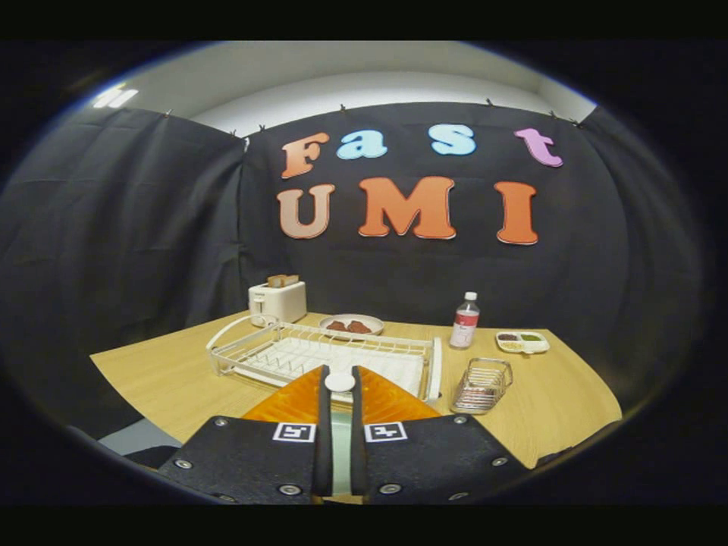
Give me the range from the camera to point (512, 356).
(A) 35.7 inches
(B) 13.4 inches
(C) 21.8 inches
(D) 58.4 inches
C
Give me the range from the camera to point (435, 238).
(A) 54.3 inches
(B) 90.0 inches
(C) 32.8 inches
C
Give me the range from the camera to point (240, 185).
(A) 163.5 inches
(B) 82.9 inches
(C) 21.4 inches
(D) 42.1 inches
D
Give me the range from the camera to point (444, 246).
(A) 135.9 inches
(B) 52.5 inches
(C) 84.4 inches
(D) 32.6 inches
D
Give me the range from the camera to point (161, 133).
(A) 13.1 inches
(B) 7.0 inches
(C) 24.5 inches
C
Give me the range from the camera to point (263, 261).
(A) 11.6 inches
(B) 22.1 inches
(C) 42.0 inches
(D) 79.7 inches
C
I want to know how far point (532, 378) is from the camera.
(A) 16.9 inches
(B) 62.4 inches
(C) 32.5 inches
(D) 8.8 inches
A
